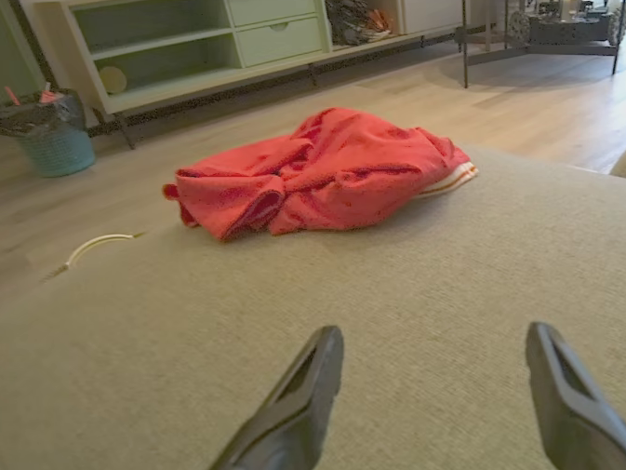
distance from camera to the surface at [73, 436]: 26.1cm
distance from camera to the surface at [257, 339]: 27.0cm
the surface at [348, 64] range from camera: 287.9cm
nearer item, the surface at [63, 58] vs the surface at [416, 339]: The surface at [416, 339]
